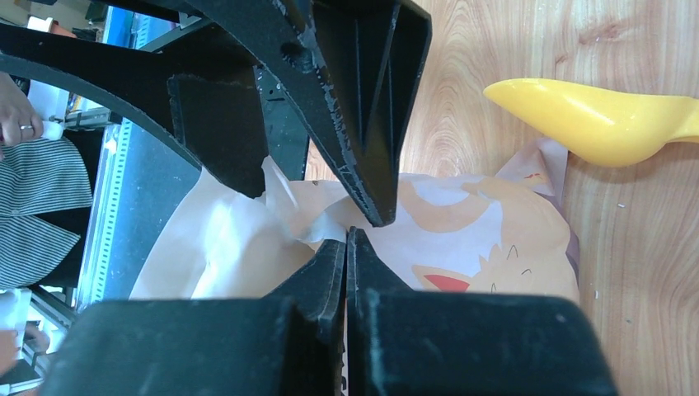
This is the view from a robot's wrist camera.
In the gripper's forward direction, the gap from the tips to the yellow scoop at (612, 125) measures 3.6 in.
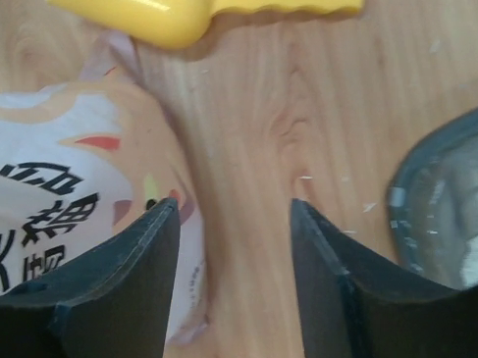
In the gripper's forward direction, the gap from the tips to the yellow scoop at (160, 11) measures 7.2 in.
